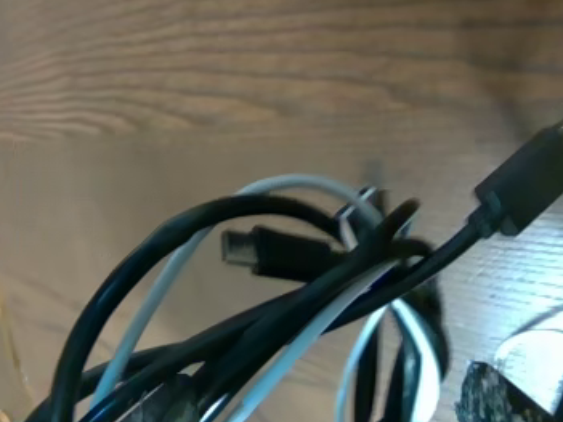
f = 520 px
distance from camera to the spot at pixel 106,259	21.0 inches
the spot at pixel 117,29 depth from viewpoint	16.4 inches
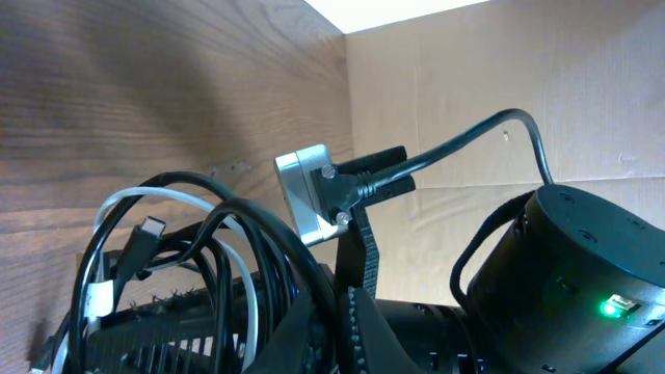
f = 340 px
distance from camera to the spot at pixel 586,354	4.9 inches
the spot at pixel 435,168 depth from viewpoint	33.2 inches
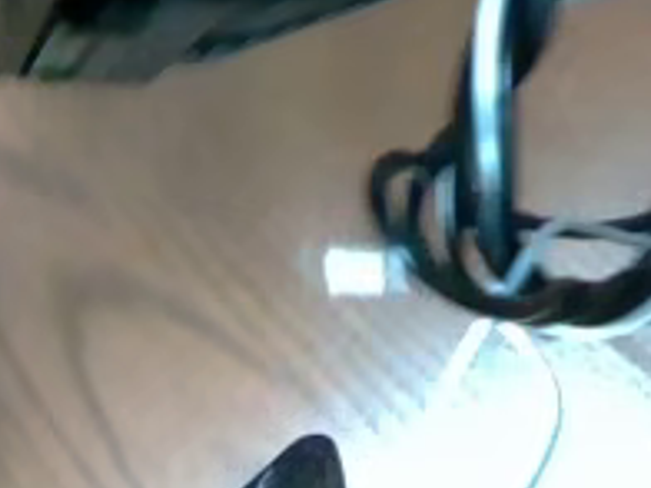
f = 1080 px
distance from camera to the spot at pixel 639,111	12.8 inches
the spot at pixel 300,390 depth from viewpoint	15.3 inches
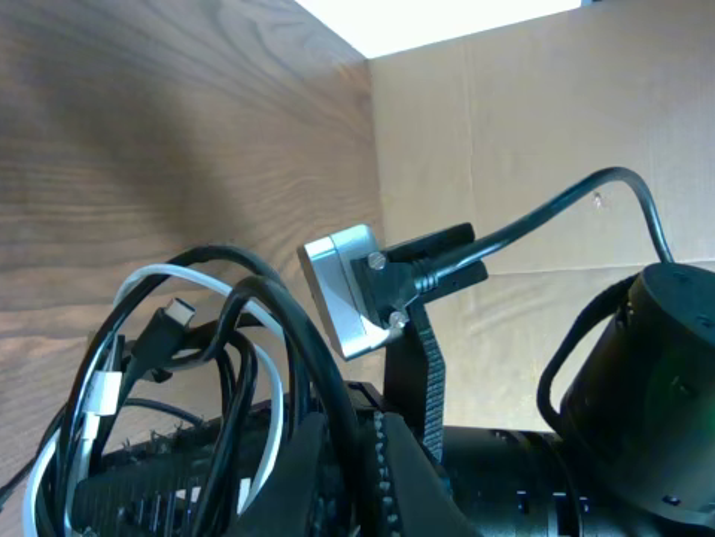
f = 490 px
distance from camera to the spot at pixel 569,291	32.4 inches
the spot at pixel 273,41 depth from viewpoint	22.8 inches
